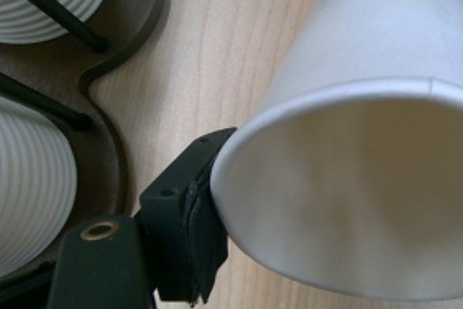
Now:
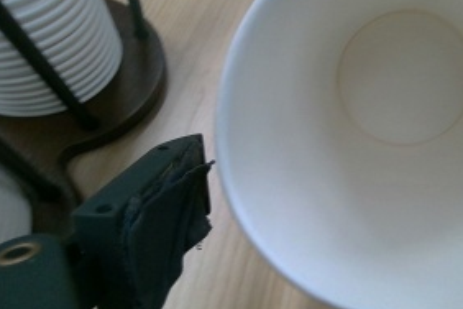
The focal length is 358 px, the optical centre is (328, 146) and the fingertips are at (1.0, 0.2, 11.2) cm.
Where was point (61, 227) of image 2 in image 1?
[101, 153]
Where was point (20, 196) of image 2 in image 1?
[54, 130]
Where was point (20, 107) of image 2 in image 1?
[20, 34]
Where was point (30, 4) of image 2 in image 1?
out of view
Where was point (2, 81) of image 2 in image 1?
out of view
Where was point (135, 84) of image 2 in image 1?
out of view
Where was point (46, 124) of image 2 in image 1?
[55, 50]
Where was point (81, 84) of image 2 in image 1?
[77, 1]
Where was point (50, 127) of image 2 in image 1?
[59, 53]
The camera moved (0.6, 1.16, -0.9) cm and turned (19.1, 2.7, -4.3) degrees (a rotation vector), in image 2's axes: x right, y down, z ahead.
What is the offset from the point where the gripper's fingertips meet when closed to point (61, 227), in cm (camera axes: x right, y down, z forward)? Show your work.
Match in image 1: (101, 153)
Lens distortion: small
Without the rotation = (101, 153) rotated by (-19.1, -2.7, 4.3) degrees = (58, 260)
Parallax in y = 260 - 227 = 33 px
Pixels from centre = 260 - 146 = 114 px
Depth = (focal length × move down - pixels from centre × move ahead) / parallax = (358 × 1.16 - 114 × (-0.9)) / 33 = (415.28 - (-102.6)) / 33 = 517.88 / 33 = 15.7 cm
Right of the camera ≈ -11.9 cm
Down from the camera ≈ 3.6 cm
Offset = (right, down, depth) - fingertips = (-11.9, 3.6, 15.7) - (1.0, 0.2, 11.2) = (-12.9, 3.4, 4.5) cm
Between the fingers? no
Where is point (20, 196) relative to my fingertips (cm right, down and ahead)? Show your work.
Match in image 1: (54, 130)
Lens distortion: small
Without the rotation = (54, 130) rotated by (-19.1, -2.7, 4.3) degrees = (14, 231)
Parallax in y = 231 - 196 = 35 px
Pixels from centre = 231 - 146 = 85 px
Depth = (focal length × move down - pixels from centre × move ahead) / parallax = (358 × 1.16 - 85 × (-0.9)) / 35 = (415.28 - (-76.5)) / 35 = 491.78 / 35 = 14.1 cm
Right of the camera ≈ -12.3 cm
Down from the camera ≈ 2.0 cm
Offset = (right, down, depth) - fingertips = (-12.3, 2.0, 14.1) - (1.0, 0.2, 11.2) = (-13.3, 1.8, 2.9) cm
Between the fingers? no
